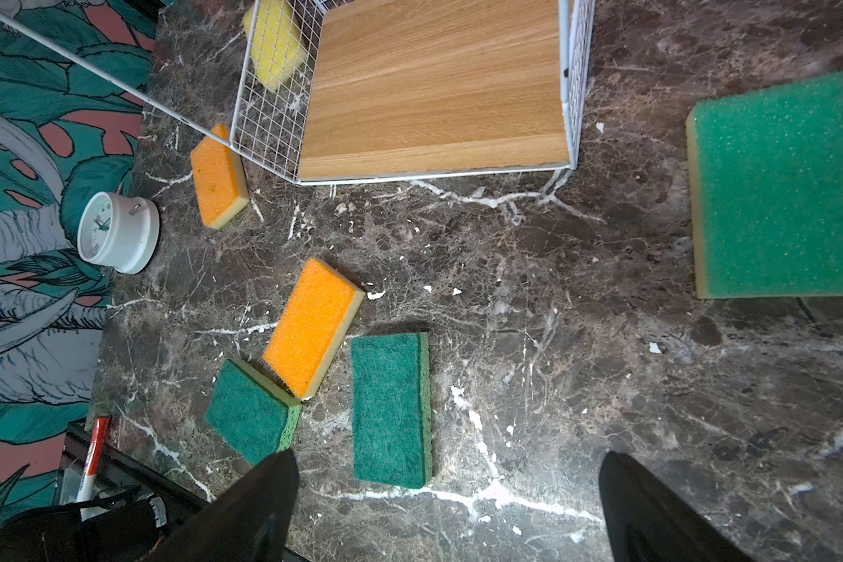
the yellow sponge at [323, 305] L-R distance from jaws:
4.8 inches left
the overhanging green sponge at [254, 412] distance (gripper tips):
12.7 inches
end effector approach offset of the yellow sponge at [323, 305]:
8.3 inches
